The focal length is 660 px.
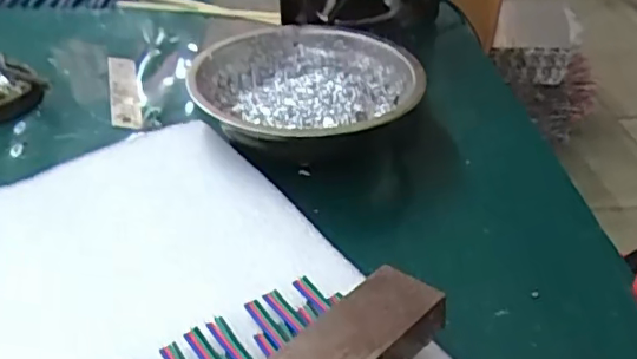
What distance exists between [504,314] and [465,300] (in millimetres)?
17

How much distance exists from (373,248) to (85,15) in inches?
14.79

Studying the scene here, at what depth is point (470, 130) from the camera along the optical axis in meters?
0.399

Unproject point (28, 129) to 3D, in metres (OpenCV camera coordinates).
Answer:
(-0.176, -0.030, 0.404)

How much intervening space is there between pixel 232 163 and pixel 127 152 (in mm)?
53

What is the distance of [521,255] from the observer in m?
0.306

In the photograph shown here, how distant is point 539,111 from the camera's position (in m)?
1.629

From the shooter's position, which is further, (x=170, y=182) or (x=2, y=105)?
(x=2, y=105)

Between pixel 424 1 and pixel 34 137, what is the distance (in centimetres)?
29.7

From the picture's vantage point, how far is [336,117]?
0.369m

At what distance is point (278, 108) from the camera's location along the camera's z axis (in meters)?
0.376

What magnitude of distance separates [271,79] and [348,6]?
10.0 centimetres

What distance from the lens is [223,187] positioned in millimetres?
322

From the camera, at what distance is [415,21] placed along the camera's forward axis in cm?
49.6

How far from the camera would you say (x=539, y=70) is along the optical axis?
155.1cm

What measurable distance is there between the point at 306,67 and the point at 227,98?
6.1 centimetres

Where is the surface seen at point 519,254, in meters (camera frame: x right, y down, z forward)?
(0.093, 0.035, 0.307)

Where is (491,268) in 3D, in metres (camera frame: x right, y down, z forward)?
(0.078, 0.040, 0.301)

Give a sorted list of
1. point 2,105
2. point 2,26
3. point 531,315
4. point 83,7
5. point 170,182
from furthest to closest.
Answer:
point 2,26 > point 83,7 > point 2,105 > point 170,182 > point 531,315

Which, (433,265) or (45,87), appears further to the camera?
(45,87)

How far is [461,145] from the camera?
386mm

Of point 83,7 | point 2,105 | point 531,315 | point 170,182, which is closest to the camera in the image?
point 531,315

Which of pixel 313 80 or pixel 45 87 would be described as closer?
pixel 313 80
